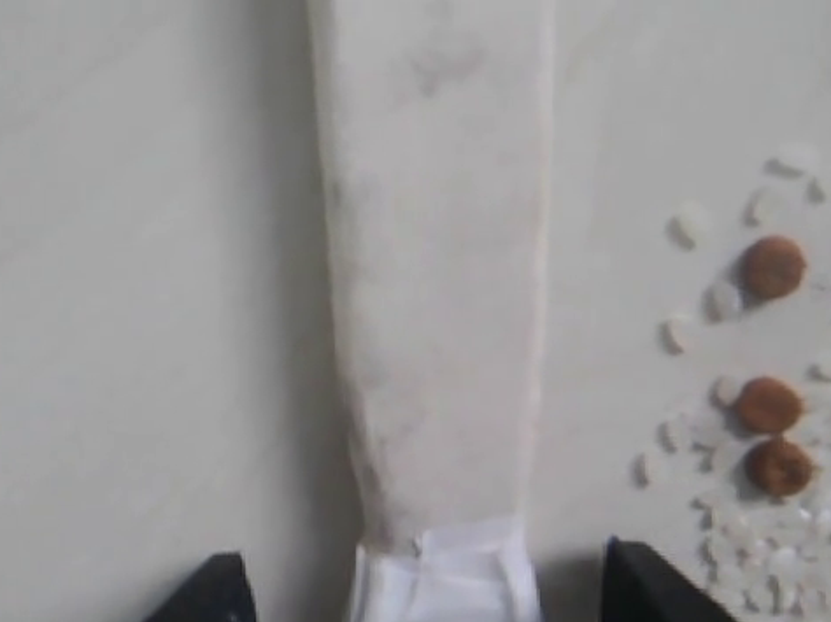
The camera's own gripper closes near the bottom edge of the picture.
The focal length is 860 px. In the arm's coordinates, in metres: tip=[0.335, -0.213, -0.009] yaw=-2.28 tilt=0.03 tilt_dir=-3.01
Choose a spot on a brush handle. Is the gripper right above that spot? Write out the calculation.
Brush handle: pixel (430, 318)
Where the gripper would land: (431, 611)
Error right in the picture ≈ -0.001 m
Error up in the picture ≈ 0.044 m
Picture right, in the arm's axes = (cos(yaw), sin(yaw)) = (cos(-2.28), sin(-2.28)) = (-0.651, -0.759)
Picture up, in the arm's axes = (-sin(yaw), cos(yaw)) = (0.759, -0.651)
Move = error right × picture right + error up × picture up = -0.001 × (-0.651, -0.759) + 0.044 × (0.759, -0.651) = (0.034, -0.028) m
Target = tip + move = (0.335, -0.213) + (0.034, -0.028) = (0.369, -0.241) m
Length of the move = √(0.034² + (-0.028)²) = 0.044 m
Lined up (within 0.02 m)? 0.044 ≥ 0.02, so no
